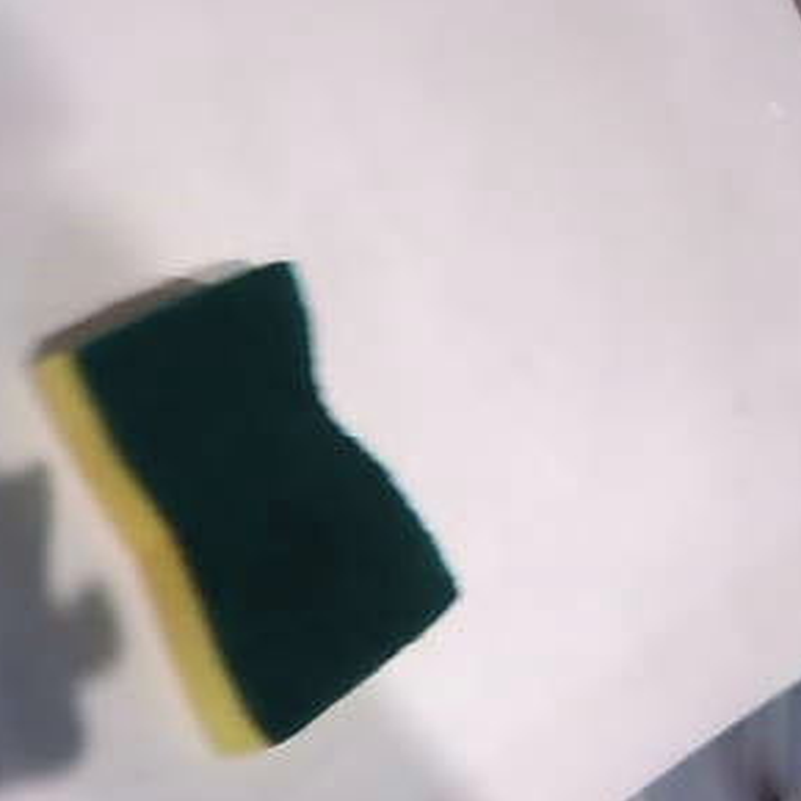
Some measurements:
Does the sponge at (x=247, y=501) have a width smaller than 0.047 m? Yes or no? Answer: No
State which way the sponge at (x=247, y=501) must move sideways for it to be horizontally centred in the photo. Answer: Right
